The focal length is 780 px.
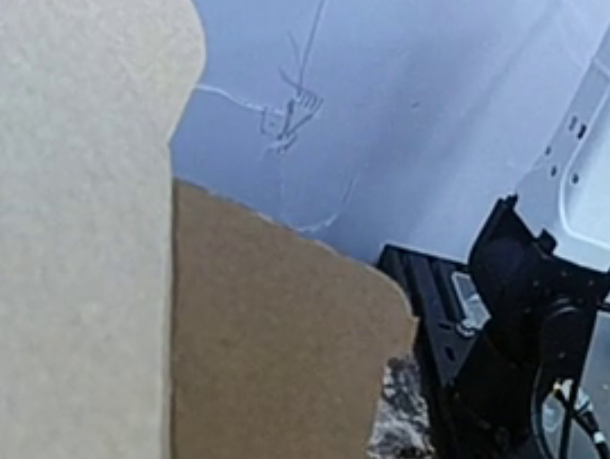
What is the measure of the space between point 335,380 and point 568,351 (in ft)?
1.137

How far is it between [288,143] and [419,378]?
0.229m

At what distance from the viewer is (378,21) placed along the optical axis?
0.613 metres

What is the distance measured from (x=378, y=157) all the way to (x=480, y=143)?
92 millimetres

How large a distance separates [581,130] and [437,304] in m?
0.261

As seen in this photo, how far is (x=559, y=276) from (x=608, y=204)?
50 millimetres

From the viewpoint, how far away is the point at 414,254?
2.338ft

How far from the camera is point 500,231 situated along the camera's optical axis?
469 millimetres

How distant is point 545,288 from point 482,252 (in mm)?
55

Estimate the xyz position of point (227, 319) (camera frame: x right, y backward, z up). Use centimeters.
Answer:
(-1.3, -13.0, -1.5)

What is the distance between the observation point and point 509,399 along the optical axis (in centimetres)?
48.8

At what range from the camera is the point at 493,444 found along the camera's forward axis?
492 millimetres

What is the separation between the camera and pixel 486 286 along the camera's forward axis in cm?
47.4

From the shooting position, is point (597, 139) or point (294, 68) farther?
point (294, 68)

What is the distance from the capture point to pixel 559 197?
427 mm

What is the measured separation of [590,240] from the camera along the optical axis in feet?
1.398

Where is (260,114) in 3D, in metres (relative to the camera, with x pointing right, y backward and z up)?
(-0.035, -0.643, 0.096)

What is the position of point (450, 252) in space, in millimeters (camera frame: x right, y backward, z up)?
(137, -724, -20)

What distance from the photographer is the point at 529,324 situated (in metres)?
0.446
